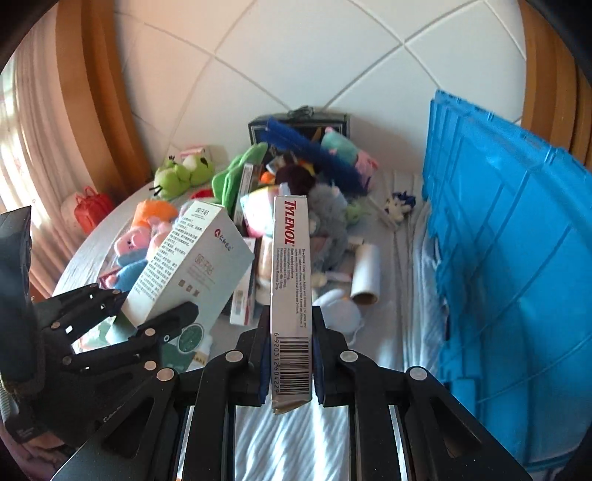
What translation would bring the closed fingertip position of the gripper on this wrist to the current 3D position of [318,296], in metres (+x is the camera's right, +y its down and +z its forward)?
(0.043, 0.035, 0.237)

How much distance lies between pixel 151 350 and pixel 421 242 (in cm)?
46.1

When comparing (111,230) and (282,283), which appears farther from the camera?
(111,230)

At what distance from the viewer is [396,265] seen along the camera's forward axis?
15.18 inches

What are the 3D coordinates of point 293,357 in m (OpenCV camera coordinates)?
(0.001, 0.045, 0.091)

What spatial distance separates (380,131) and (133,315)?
749 mm

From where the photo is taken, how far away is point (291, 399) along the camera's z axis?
0.086 meters

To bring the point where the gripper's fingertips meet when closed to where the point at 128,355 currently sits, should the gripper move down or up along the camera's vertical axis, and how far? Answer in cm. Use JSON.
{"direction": "down", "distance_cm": 2.0}

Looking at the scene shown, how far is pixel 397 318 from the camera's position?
1.020ft

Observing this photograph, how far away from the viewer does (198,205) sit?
167 millimetres

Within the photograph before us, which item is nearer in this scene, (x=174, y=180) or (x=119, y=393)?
(x=119, y=393)

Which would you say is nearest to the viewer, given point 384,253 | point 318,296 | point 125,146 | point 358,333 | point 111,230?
point 358,333

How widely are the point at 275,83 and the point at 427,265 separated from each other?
657 millimetres

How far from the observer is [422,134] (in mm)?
565

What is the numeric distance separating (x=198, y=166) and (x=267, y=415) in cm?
67.7

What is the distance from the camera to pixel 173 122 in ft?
2.340

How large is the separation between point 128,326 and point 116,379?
60 mm

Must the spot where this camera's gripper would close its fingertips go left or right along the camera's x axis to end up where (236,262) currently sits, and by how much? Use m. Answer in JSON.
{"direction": "left", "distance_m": 0.047}

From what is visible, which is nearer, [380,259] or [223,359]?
[223,359]

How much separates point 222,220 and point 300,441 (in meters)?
0.271

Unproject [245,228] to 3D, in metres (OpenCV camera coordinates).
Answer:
(-0.076, -0.040, 0.372)

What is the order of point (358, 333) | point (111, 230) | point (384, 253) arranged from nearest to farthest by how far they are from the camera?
point (358, 333), point (384, 253), point (111, 230)

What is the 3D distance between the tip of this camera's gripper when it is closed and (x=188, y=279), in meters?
0.079

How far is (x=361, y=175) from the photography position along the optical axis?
0.469 metres

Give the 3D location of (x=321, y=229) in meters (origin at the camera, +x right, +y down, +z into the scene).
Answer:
(0.049, -0.038, 0.373)

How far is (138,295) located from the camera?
0.136m

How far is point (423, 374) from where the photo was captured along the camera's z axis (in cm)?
6.1
